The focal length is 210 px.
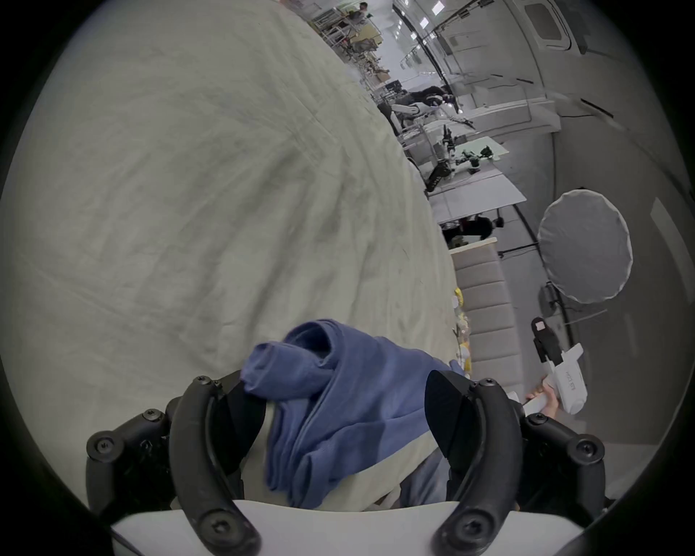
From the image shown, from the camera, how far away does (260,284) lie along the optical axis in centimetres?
12.3

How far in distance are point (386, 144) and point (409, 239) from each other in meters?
0.338

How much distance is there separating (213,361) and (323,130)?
11.49 inches

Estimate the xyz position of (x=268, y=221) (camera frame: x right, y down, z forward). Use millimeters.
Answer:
(-57, -41, 138)

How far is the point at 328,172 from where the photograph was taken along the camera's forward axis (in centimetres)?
22.3

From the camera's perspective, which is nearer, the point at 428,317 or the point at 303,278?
the point at 303,278

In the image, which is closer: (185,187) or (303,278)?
(185,187)

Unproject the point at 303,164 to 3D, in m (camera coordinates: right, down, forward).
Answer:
(-0.045, -0.116, 0.187)

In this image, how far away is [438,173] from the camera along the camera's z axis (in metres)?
2.576

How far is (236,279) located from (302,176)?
12.5cm

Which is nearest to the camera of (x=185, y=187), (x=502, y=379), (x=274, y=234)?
(x=185, y=187)

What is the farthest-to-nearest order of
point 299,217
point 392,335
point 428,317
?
1. point 428,317
2. point 392,335
3. point 299,217

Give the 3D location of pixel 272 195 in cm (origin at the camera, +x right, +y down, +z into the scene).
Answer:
(-5.9, -6.5, 14.6)

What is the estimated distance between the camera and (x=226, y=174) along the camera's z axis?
0.364ft

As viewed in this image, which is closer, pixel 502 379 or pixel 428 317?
pixel 428 317

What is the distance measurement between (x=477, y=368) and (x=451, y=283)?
1.640 feet

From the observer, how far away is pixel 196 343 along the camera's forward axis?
80 millimetres

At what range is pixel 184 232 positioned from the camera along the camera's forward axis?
3.33 inches

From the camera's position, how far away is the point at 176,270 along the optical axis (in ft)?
0.258

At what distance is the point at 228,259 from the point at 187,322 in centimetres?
4.3

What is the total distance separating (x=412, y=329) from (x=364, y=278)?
17.1 cm

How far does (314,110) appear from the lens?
0.231m

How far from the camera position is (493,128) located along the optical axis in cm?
373.2
